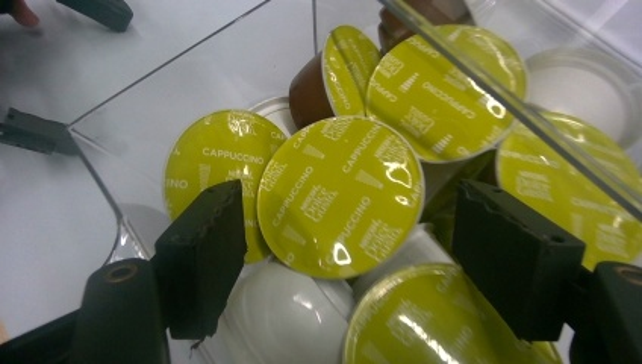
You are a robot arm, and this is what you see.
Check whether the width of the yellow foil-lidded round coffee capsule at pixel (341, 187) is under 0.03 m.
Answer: no
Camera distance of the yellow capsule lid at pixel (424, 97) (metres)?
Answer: 0.117 m
